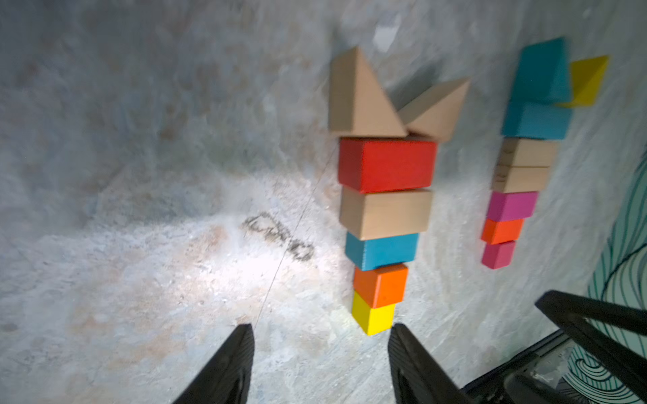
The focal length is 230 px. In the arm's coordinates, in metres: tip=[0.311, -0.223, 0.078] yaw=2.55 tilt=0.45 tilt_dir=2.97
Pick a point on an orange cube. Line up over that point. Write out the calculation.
Orange cube: at (378, 285)
Where the gripper would land: (278, 255)
Gap right in the image: about 0.065 m
Gap up in the image: about -0.023 m
Image right, in the arm's axes = (cos(yaw), sin(yaw)) = (cos(2.55), sin(2.55)) = (-0.830, 0.558)
Image up, in the arm's axes = (-sin(yaw), cos(yaw)) = (-0.558, -0.830)
Move = gap right * image right + gap up * image up = 0.065 * (-0.830, 0.558) + (-0.023) * (-0.558, -0.830) = (-0.041, 0.055) m
New position = tip + move = (0.311, -0.223) + (-0.041, 0.055) = (0.270, -0.168) m
Distance to move = sqrt((-0.041)^2 + 0.055^2) = 0.069 m
Lined up to begin with (within 0.02 m)? 0.069 >= 0.02, so no
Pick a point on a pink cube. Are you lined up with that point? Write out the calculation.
Pink cube: at (511, 206)
Where the gripper would land: (278, 255)
Gap right in the image: about 0.238 m
Gap up in the image: about 0.007 m
Image right, in the arm's axes = (cos(yaw), sin(yaw)) = (cos(2.55), sin(2.55)) = (-0.830, 0.558)
Image up, in the arm's axes = (-sin(yaw), cos(yaw)) = (-0.558, -0.830)
Move = gap right * image right + gap up * image up = 0.238 * (-0.830, 0.558) + 0.007 * (-0.558, -0.830) = (-0.201, 0.127) m
New position = tip + move = (0.311, -0.223) + (-0.201, 0.127) = (0.110, -0.096) m
Distance to move = sqrt((-0.201)^2 + 0.127^2) = 0.238 m
Lined up (within 0.02 m)? 0.238 >= 0.02, so no
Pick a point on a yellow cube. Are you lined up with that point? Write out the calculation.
Yellow cube: at (374, 320)
Where the gripper would land: (278, 255)
Gap right in the image: about 0.067 m
Gap up in the image: about -0.057 m
Image right, in the arm's axes = (cos(yaw), sin(yaw)) = (cos(2.55), sin(2.55)) = (-0.830, 0.558)
Image up, in the arm's axes = (-sin(yaw), cos(yaw)) = (-0.558, -0.830)
Move = gap right * image right + gap up * image up = 0.067 * (-0.830, 0.558) + (-0.057) * (-0.558, -0.830) = (-0.024, 0.085) m
New position = tip + move = (0.311, -0.223) + (-0.024, 0.085) = (0.287, -0.138) m
Distance to move = sqrt((-0.024)^2 + 0.085^2) = 0.088 m
Lined up (within 0.02 m)? 0.088 >= 0.02, so no
